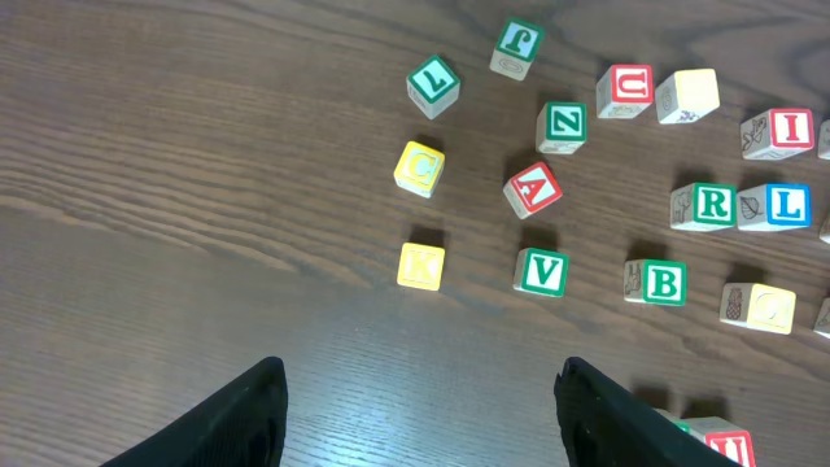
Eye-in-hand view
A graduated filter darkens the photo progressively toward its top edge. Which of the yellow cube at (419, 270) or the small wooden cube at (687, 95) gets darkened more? the small wooden cube
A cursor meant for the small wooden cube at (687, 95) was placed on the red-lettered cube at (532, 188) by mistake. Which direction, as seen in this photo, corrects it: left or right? right
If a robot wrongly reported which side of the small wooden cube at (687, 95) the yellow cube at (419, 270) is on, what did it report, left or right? right
